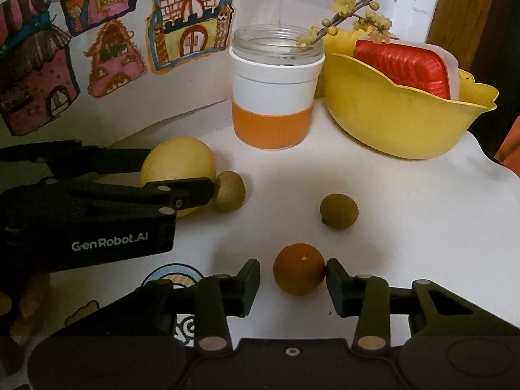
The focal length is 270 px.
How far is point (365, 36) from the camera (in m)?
0.29
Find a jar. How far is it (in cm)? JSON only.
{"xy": [276, 74], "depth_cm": 19.5}
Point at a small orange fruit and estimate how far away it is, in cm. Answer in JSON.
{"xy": [298, 267], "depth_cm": 13.9}
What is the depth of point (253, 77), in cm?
20.0
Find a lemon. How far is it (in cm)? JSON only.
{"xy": [181, 157], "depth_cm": 16.8}
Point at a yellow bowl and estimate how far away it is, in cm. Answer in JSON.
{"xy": [401, 121], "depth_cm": 21.9}
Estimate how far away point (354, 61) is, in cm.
18.6
